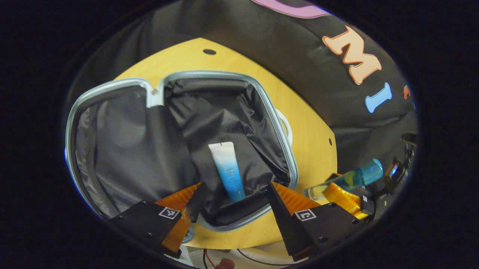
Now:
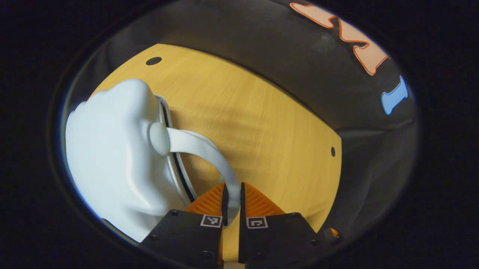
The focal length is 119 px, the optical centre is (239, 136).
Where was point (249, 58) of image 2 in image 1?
[280, 67]
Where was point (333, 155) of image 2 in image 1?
[331, 145]
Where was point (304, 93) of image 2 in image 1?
[312, 97]
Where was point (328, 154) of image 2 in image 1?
[328, 144]
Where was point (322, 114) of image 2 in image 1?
[323, 114]
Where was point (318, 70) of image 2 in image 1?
[325, 82]
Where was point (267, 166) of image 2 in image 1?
[297, 143]
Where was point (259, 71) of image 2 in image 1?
[284, 78]
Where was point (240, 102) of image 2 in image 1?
[277, 97]
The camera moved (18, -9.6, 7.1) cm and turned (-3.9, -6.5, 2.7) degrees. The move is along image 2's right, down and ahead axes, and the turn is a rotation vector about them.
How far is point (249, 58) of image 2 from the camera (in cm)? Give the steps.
Match in image 1: (280, 67)
Lens distortion: too large to triangulate
Depth ≈ 31.5 cm
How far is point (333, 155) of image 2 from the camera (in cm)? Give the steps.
Match in image 1: (331, 145)
Lens distortion: too large to triangulate
Depth ≈ 44.9 cm
